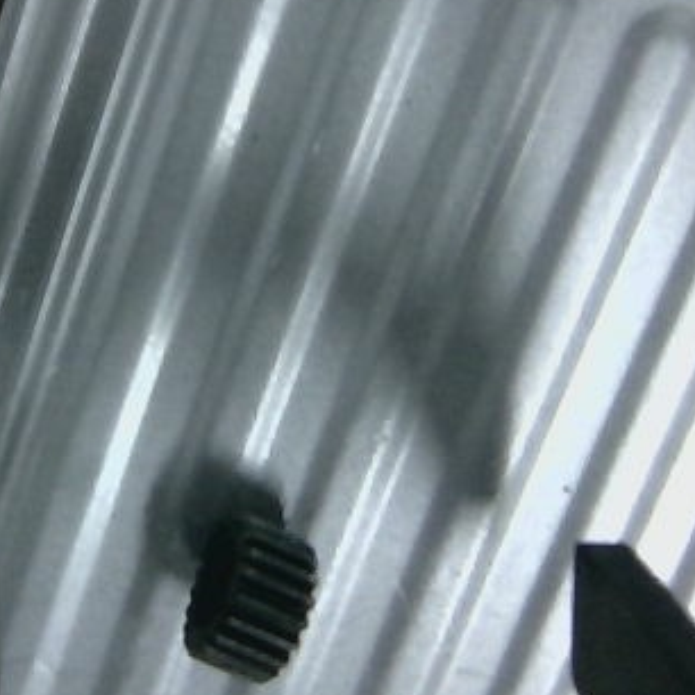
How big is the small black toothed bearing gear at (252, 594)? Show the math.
True span ≈ 2.3 cm
Edges: (230, 672), (274, 519)
Span in pixels = √((274 − 230)² + (672 − 519)²) = 159 px
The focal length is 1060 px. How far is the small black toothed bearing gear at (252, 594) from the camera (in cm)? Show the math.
Distance from the camera = focal length × true span / span in pixels = 1060 × 2.3 / 159 = 15.3 cm
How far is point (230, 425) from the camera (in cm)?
16.4
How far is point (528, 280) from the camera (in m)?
0.16
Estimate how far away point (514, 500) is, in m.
0.17
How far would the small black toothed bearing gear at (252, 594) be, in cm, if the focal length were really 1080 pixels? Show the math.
Distance from the camera = focal length × true span / span in pixels = 1080 × 2.3 / 159 = 15.6 cm
